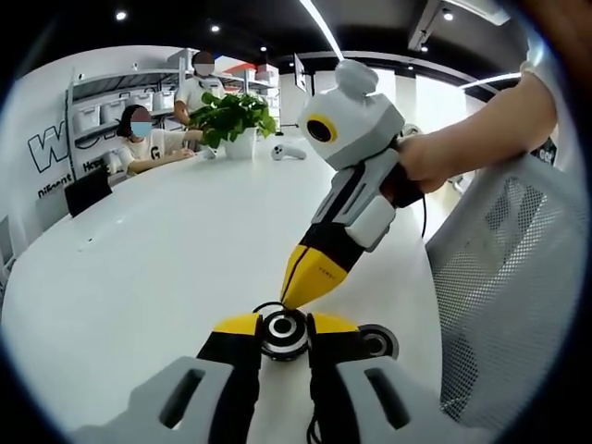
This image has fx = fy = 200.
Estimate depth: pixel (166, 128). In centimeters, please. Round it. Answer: 212 centimeters.
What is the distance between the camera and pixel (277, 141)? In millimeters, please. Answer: 1260 millimeters.
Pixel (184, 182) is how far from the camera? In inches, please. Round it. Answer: 21 inches.
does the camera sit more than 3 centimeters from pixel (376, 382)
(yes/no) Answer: Yes.
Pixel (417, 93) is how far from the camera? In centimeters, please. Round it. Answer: 361 centimeters.
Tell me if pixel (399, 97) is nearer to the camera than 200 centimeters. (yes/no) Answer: No.
